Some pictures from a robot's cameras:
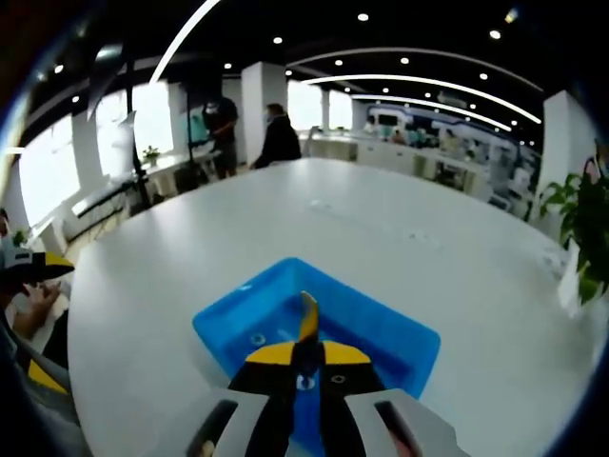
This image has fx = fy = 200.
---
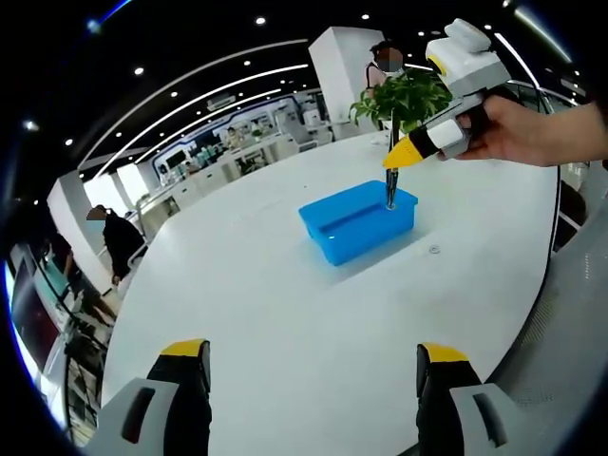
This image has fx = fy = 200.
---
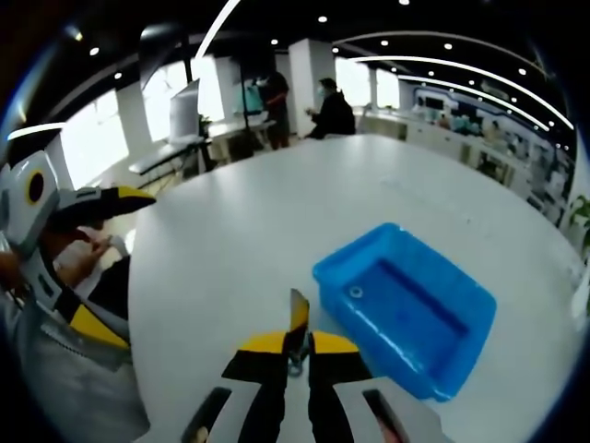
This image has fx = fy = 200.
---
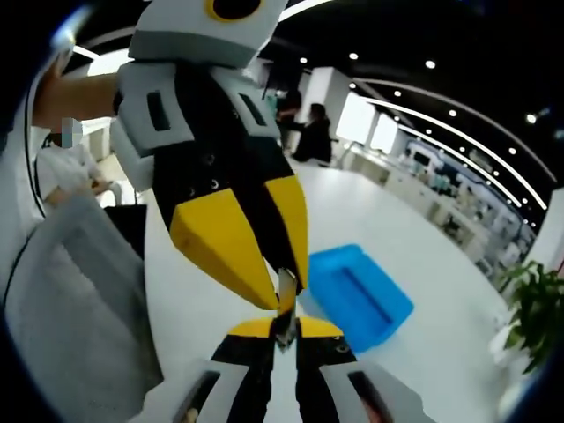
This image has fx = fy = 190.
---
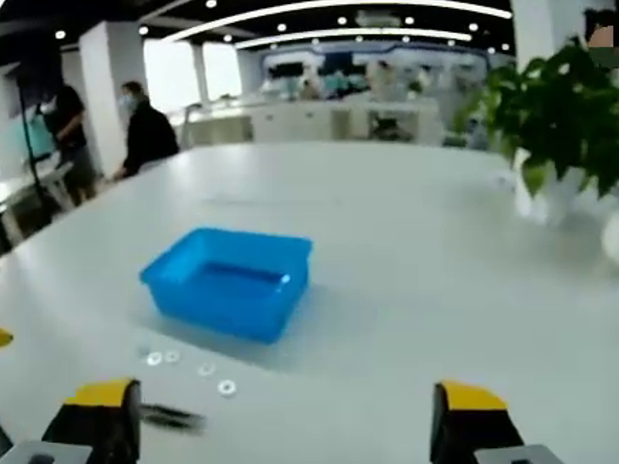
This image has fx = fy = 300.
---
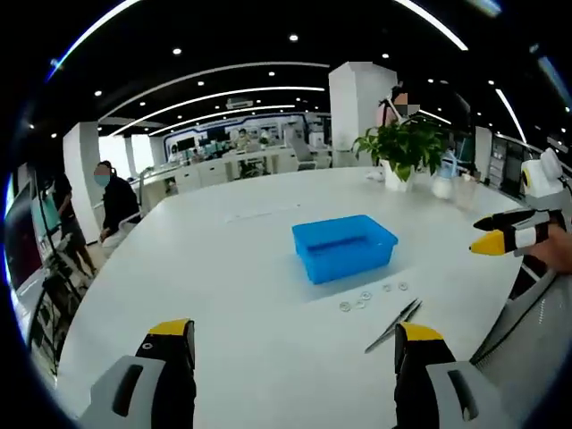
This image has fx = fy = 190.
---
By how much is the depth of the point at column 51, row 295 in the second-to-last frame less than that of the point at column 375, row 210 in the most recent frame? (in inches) 8.2
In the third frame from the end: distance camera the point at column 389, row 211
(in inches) 28.1
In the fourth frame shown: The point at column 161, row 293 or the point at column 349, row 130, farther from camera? point at column 349, row 130
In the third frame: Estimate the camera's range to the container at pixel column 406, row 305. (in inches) 7.3
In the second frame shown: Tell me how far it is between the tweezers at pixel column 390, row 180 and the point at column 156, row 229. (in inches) 145.5
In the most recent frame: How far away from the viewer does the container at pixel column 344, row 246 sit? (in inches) 15.1
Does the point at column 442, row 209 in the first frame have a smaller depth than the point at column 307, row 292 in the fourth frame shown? Nope
